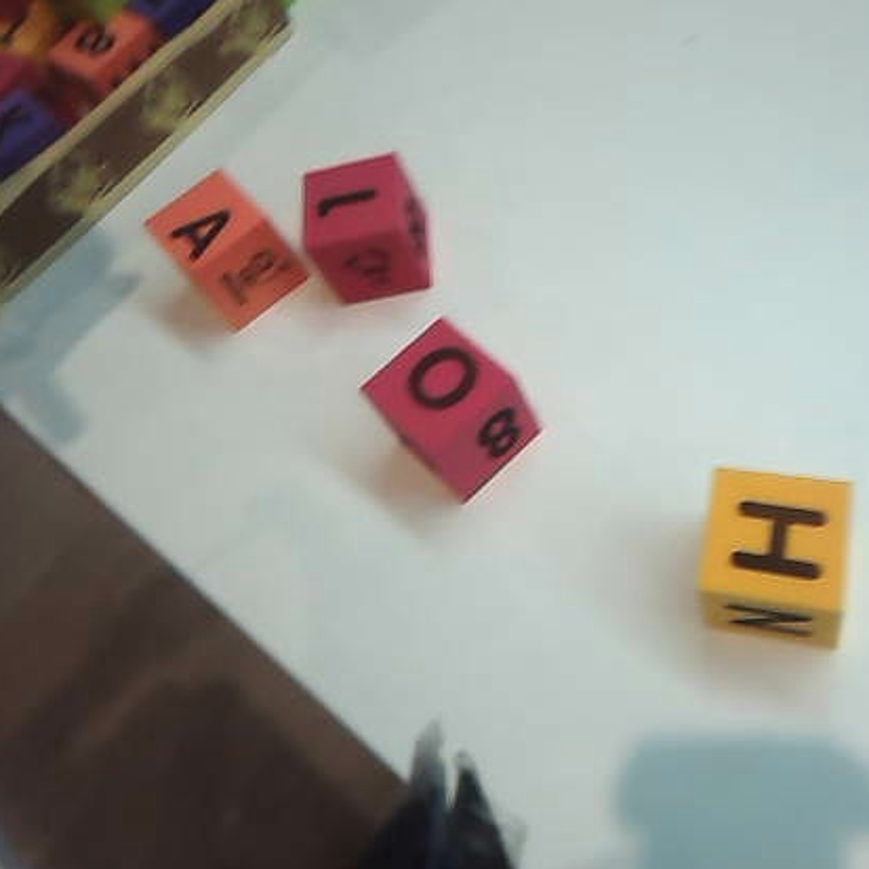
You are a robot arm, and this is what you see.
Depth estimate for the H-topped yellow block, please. The camera is 33.9 centimeters from the H-topped yellow block.
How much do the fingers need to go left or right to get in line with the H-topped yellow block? For the H-topped yellow block: 8.9 centimeters right.
